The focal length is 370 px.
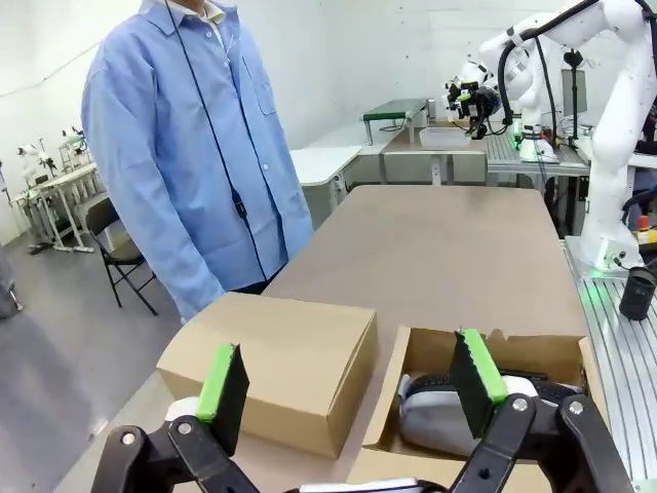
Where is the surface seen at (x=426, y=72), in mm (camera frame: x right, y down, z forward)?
(934, -1710, 3184)

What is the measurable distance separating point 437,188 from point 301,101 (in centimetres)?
246.8

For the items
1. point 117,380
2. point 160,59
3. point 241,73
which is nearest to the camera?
point 160,59

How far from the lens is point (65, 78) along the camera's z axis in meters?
3.531

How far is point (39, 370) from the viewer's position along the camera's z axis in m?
1.860

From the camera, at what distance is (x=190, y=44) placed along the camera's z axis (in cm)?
61.4

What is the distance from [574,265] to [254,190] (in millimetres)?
851

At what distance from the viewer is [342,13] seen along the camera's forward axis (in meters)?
3.160

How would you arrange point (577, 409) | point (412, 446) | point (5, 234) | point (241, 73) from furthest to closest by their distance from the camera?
point (5, 234) > point (241, 73) > point (412, 446) > point (577, 409)

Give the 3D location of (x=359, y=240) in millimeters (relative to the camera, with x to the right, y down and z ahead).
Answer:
(72, -26, 856)

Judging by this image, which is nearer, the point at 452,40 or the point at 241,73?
the point at 241,73

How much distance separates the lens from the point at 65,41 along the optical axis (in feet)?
10.849

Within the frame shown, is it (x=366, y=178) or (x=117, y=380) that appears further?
(x=366, y=178)

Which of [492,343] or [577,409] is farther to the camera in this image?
[492,343]

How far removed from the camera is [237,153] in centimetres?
72.7

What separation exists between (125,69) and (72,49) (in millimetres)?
4553

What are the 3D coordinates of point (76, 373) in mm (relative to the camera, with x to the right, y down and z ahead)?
(-1548, 744, 1836)

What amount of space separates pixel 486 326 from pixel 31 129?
18.201 feet

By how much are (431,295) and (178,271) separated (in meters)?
0.453

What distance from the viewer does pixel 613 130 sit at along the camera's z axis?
2.106 ft

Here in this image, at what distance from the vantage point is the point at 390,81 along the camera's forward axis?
334.4cm

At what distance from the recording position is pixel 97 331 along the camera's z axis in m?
2.205

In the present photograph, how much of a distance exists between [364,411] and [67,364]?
2341 mm
